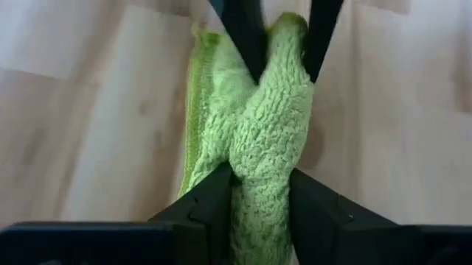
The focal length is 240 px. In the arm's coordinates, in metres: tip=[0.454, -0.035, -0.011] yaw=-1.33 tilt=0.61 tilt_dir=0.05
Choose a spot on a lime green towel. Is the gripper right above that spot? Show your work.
Lime green towel: at (248, 118)
Where the gripper would land: (260, 176)
Error right in the image ≈ -0.010 m
Error up in the image ≈ 0.019 m
Image right, in the arm's axes = (cos(yaw), sin(yaw)) = (cos(-1.33), sin(-1.33)) = (0.238, -0.971)
Image up, in the arm's axes = (-sin(yaw), cos(yaw)) = (0.971, 0.238)
Move = error right × image right + error up × image up = -0.010 × (0.238, -0.971) + 0.019 × (0.971, 0.238) = (0.016, 0.014) m
New position = tip + move = (0.454, -0.035) + (0.016, 0.014) = (0.470, -0.021) m
Length of the move = √(0.016² + 0.014²) = 0.021 m
Lined up (within 0.02 m)? 0.021 ≥ 0.02, so no
